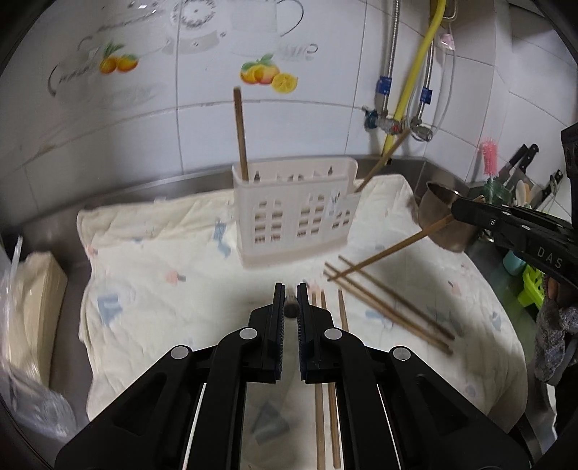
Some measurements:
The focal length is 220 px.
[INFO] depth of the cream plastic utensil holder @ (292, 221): 11.9 inches
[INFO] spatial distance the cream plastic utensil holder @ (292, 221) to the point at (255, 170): 3.4 inches
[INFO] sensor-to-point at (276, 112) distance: 13.5 inches
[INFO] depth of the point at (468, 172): 17.9 inches
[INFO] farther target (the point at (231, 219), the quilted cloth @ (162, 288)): The point at (231, 219)
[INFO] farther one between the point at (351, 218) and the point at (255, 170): The point at (351, 218)
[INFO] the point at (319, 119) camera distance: 15.0 inches
